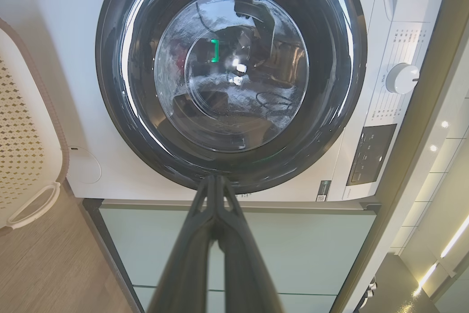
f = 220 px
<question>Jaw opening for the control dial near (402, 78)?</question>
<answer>0.058 m</answer>
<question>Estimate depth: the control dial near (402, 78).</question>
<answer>0.406 m</answer>
